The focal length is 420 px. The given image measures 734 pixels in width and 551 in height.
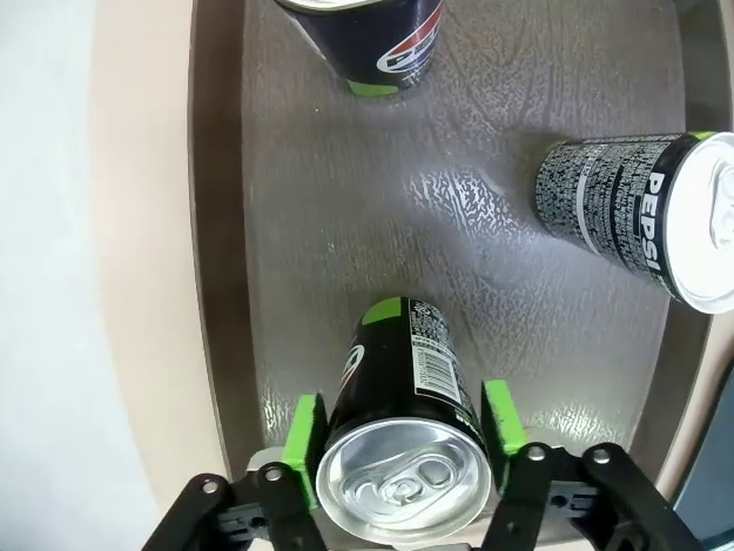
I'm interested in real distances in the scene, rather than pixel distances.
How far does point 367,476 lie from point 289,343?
132 millimetres

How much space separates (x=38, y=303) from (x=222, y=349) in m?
0.165

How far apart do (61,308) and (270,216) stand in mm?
175

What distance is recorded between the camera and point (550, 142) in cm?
19.6

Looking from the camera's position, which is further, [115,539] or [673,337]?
[115,539]

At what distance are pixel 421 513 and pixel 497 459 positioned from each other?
0.030 meters

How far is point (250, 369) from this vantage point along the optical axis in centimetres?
23.9

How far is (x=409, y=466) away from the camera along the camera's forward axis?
0.110 meters

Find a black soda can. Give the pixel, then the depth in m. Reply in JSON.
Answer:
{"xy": [398, 444], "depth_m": 0.110}

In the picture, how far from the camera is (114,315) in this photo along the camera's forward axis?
9.52 inches

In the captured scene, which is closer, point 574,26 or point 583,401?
point 574,26

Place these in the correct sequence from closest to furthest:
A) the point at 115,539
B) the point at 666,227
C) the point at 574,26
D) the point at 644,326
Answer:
the point at 666,227 < the point at 574,26 < the point at 644,326 < the point at 115,539

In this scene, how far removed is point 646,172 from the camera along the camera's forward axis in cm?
10.0

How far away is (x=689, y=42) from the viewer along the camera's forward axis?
0.555 ft

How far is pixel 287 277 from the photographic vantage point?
225 mm

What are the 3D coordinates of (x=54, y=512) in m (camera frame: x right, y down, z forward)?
(-0.345, 0.252, 0.319)

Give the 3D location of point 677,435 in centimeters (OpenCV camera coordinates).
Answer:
(20.1, 10.1, 21.0)

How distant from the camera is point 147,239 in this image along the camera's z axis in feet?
0.742
